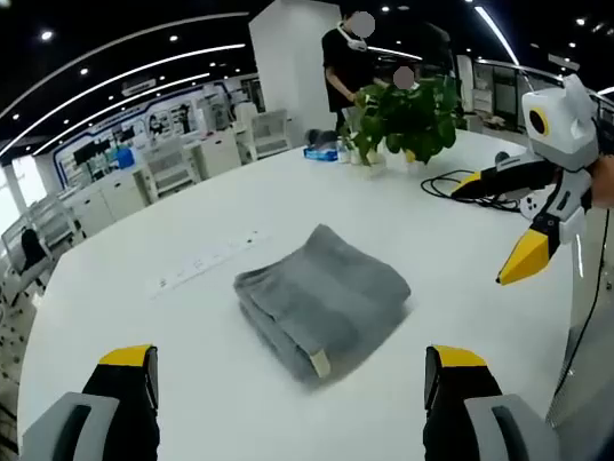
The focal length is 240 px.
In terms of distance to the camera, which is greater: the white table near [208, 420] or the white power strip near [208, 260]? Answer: I'd go with the white power strip.
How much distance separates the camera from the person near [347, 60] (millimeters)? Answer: Somewhere near 1479 mm.
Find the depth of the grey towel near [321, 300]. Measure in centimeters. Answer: Around 29.4 cm.
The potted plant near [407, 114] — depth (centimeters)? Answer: 57.8 cm.
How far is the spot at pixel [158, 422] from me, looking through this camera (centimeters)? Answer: Estimated at 18.2 cm.
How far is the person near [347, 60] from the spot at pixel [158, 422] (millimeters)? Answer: Around 2048 mm.
